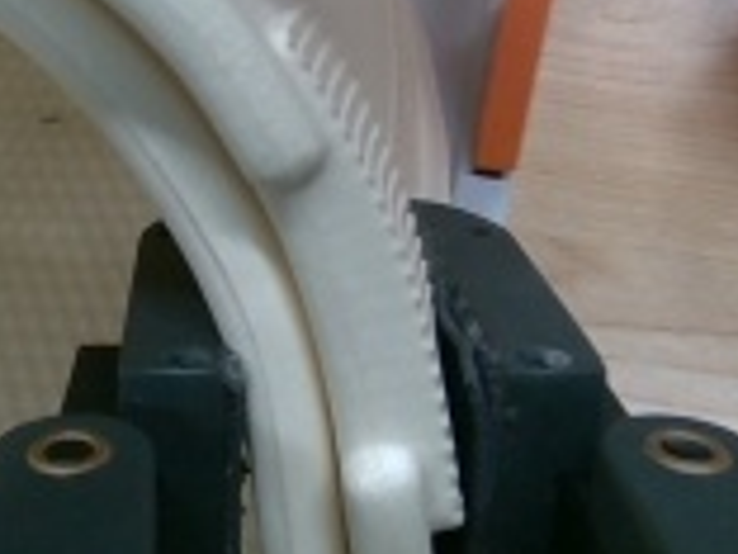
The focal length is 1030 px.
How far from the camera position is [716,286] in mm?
180

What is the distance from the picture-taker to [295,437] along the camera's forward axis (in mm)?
78

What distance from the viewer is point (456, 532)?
81 millimetres

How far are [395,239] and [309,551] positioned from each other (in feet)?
0.079

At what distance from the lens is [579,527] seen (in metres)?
0.079

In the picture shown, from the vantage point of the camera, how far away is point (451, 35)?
0.188 meters

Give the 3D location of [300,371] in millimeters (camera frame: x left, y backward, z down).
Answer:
(5, -78, 7)

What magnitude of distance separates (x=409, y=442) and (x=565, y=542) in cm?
1.4

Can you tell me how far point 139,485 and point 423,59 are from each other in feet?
0.421

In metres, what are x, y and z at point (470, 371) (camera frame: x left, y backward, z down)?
(-0.007, -0.081, 0.007)

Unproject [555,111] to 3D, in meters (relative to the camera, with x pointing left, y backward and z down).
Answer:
(-0.033, -0.194, -0.031)

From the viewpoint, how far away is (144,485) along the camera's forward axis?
0.068 meters

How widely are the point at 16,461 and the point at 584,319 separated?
123 millimetres

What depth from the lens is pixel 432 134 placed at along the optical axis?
17.4 centimetres

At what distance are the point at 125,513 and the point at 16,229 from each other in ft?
0.389

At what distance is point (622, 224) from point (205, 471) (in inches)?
4.87

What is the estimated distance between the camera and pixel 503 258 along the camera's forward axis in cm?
9.6

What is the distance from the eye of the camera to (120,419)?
7.5 centimetres
